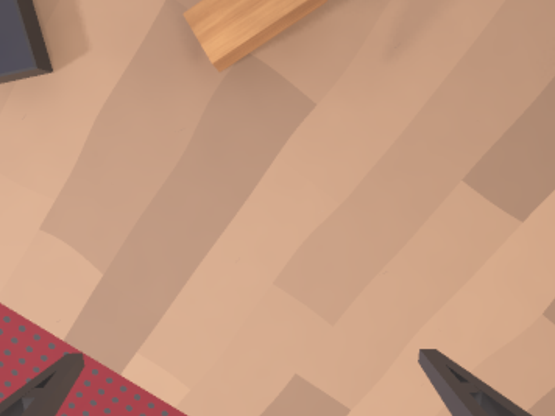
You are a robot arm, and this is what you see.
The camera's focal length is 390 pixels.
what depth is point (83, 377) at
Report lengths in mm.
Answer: 1248
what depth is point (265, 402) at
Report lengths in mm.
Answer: 295
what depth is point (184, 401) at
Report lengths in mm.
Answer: 292
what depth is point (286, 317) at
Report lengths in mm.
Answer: 280
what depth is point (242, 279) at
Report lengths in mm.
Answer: 272
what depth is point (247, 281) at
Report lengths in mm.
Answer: 272
